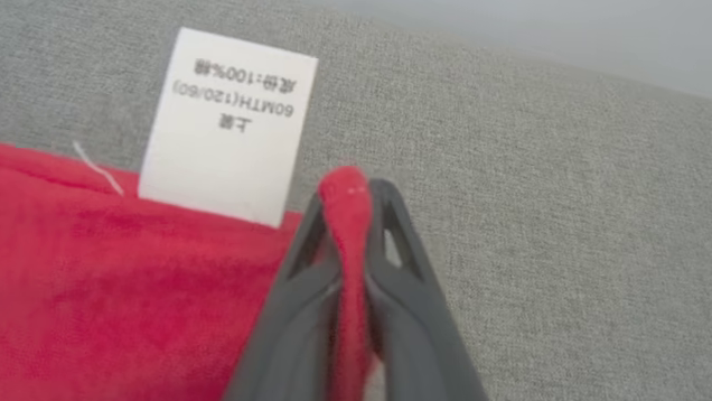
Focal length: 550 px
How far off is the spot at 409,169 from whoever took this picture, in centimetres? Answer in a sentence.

The spot at 409,169 has a depth from the camera of 21.6 cm.

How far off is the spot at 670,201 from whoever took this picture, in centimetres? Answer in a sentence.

The spot at 670,201 has a depth from the camera of 24.1 cm.

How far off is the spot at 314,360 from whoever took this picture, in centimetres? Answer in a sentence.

The spot at 314,360 has a depth from the camera of 6.9 cm.

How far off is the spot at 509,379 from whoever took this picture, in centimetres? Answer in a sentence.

The spot at 509,379 has a depth from the camera of 17.9 cm.

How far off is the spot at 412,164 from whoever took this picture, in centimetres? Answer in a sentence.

The spot at 412,164 has a depth from the camera of 21.8 cm.

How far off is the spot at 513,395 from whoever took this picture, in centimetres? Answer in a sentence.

The spot at 513,395 has a depth from the camera of 17.7 cm.

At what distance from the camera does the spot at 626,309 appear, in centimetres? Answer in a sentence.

In this image, the depth of the spot at 626,309 is roughly 20.3 cm.

